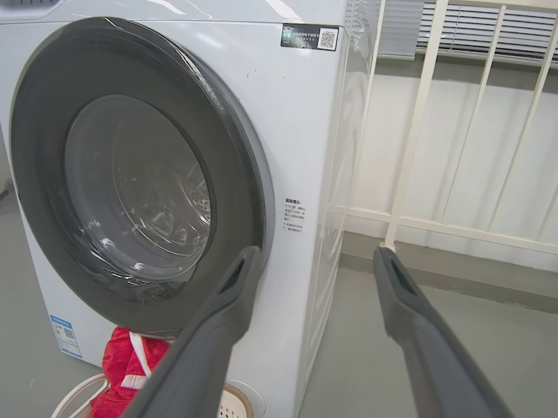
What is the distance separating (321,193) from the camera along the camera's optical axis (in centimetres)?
39.5

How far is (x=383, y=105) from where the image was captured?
4.257 feet

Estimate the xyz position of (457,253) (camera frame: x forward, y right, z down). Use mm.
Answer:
(1356, 905, 228)

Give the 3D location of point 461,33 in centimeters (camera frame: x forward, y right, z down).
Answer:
(108.2, 70.9, -68.8)

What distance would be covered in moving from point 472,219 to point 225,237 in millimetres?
1343

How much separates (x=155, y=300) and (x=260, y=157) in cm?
32.1

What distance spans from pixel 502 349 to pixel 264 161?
1.011 m

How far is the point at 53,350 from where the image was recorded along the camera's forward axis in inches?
30.06

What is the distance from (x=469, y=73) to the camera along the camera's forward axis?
46.51 inches

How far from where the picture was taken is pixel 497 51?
1.068 meters

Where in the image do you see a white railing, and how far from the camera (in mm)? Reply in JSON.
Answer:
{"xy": [468, 139], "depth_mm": 1120}

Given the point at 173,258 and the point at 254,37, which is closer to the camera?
the point at 254,37

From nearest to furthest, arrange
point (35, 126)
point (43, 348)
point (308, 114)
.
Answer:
point (308, 114), point (35, 126), point (43, 348)

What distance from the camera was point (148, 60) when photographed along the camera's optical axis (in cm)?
38.4

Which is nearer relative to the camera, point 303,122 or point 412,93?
point 303,122

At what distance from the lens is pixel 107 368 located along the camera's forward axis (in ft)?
1.665

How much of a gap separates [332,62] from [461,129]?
1187mm

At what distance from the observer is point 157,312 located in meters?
0.503
